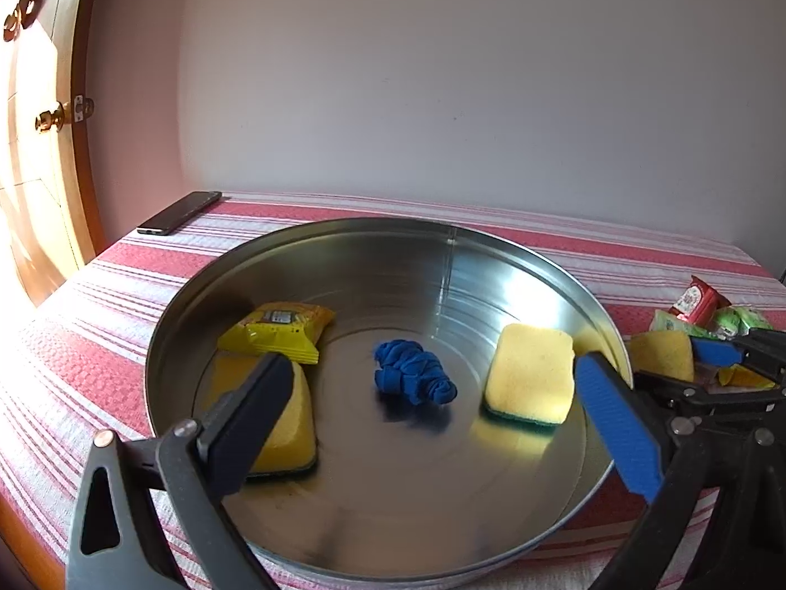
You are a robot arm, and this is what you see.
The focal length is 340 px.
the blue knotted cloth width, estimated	4cm
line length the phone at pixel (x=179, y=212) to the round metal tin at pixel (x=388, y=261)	37cm
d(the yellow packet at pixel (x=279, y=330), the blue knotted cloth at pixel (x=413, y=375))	8cm
